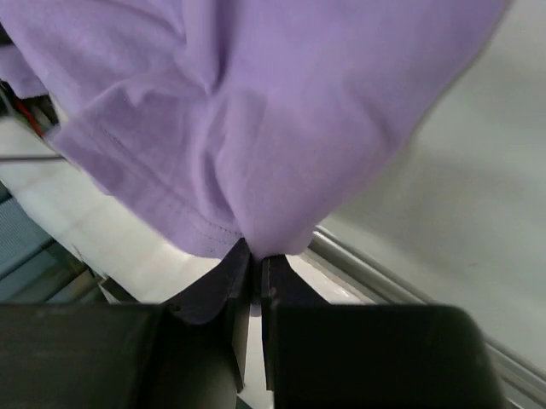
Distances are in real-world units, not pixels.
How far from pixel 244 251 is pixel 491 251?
11.5cm

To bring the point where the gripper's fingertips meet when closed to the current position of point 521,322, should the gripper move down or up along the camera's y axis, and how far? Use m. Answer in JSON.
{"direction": "down", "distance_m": 0.040}

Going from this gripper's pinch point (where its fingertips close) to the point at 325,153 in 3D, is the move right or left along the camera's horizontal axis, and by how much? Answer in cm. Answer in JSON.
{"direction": "right", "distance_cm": 2.8}

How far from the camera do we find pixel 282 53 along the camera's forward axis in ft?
0.457

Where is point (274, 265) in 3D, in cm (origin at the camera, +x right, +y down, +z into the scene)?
(0.0, 1.8, 10.7)

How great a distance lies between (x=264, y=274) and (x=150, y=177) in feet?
0.351

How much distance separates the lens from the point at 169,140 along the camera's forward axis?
179 mm

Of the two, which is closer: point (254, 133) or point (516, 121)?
point (516, 121)

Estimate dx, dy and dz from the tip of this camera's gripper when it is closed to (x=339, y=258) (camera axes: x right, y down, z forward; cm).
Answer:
(5.1, 1.7, 7.6)

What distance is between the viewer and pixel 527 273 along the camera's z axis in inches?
5.82

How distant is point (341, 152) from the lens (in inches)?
5.39

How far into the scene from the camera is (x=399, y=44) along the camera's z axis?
114 millimetres

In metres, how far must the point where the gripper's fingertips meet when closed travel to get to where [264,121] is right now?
0.057

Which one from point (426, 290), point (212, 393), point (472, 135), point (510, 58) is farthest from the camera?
point (426, 290)

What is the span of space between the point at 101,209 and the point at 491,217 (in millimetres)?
465

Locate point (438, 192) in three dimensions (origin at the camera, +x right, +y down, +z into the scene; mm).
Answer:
(75, -8, 150)

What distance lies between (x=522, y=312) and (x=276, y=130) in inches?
5.86

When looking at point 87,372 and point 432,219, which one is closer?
point 87,372

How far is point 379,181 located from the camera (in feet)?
0.545

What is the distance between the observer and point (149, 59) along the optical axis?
182 mm

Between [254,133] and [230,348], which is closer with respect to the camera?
[230,348]

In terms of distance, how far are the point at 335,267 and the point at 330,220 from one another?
4.3 cm

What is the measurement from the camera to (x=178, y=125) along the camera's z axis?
0.179 meters

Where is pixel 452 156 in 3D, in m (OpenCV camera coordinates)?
(0.074, -0.022, 0.137)

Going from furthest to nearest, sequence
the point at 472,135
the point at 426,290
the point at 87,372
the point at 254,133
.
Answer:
the point at 426,290, the point at 254,133, the point at 472,135, the point at 87,372

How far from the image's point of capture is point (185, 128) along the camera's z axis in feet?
0.584
